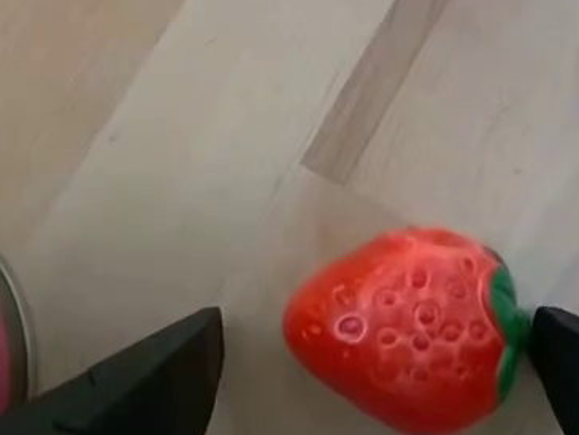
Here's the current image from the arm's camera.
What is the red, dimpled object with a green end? A toy strawberry
need distance the small red toy strawberry at 403,327 to point 0,165
(in cm) Roughly is fine. Digits only. 10
How far away from the viewer does the small red toy strawberry at 403,327 sit (cm)? Roughly is fine. Digits only. 9
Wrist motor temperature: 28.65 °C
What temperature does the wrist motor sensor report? The wrist motor sensor reports 28.65 °C.
Is point 115,196 out past 8 cm from the camera? Yes.
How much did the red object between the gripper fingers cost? The photo doesn't show what it cost, so I can't tell.
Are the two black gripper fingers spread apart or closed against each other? The two black fingers are spread apart.
point 92,234 vs point 383,375, which is further away point 92,234
